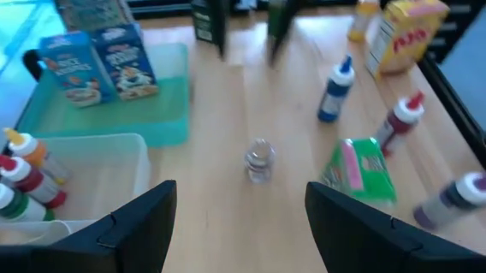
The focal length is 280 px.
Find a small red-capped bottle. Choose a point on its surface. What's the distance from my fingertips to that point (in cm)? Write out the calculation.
Where the fingertips would meet: pixel (240, 193), depth ≈ 11.0 cm
Small red-capped bottle: pixel (405, 115), depth ≈ 34.3 cm
Ahead = object depth - fingertip depth = 34.3 - 11.0 = 23.3 cm
Right of the fingertips ≈ 22.8 cm
Down from the fingertips ≈ -5.6 cm
Total distance = sqrt(ahead^2 + right^2 + down^2) = sqrt(23.3^2 + 22.8^2 + (-5.6)^2) = 33.1 cm
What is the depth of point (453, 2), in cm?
63.4
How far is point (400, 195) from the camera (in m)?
0.38
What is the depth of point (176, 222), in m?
0.38
